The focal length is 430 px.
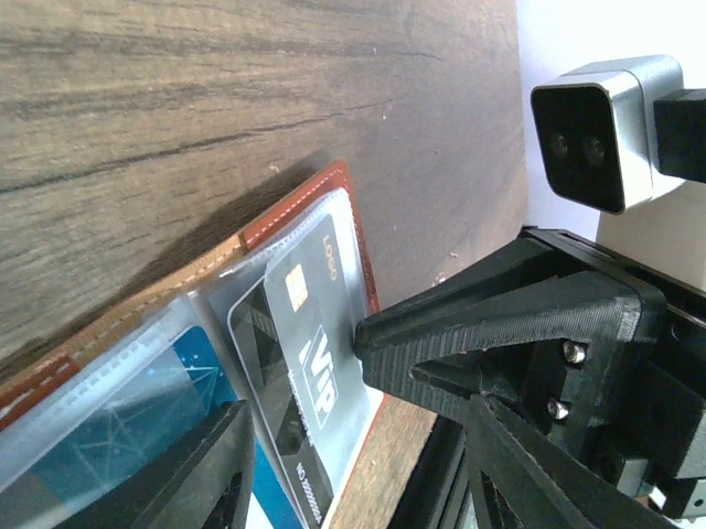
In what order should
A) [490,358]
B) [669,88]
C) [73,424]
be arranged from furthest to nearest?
[490,358] → [669,88] → [73,424]

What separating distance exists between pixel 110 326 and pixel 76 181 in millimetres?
28

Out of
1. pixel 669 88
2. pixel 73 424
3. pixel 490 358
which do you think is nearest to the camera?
pixel 73 424

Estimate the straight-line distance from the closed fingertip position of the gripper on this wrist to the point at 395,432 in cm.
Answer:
11.8

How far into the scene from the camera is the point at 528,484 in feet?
0.201

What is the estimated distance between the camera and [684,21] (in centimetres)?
47.4

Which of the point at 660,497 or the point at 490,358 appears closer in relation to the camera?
the point at 660,497

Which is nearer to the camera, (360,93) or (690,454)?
(690,454)

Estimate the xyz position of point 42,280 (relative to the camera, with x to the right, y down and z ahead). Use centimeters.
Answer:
(-5.4, 0.2, 7.4)

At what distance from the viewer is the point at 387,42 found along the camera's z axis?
195 mm

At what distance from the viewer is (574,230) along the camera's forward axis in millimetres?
619

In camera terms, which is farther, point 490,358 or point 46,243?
point 490,358

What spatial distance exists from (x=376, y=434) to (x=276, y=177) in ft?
0.389

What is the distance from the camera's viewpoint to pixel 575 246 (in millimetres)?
165

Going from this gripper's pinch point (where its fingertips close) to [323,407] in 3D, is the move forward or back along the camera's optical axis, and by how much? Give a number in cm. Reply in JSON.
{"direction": "forward", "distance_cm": 3.5}

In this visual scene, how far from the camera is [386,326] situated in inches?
5.88

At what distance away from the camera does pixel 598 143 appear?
0.425ft

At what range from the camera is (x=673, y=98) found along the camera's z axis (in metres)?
0.115

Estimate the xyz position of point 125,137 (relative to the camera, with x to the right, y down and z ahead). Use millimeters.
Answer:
(-47, -27, 87)

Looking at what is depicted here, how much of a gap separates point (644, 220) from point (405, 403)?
131 mm

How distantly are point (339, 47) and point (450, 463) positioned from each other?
245mm

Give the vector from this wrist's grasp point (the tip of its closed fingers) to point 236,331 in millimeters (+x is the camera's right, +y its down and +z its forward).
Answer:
(-28, -21, 2)

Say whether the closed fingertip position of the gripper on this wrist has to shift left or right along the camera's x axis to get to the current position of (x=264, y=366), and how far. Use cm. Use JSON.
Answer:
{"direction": "left", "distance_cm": 2.3}

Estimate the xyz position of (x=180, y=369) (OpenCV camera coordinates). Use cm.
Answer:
(-3.5, 2.0, 8.5)

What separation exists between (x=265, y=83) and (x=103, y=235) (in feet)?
0.217

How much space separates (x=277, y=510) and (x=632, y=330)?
0.110 meters

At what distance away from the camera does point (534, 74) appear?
556 millimetres
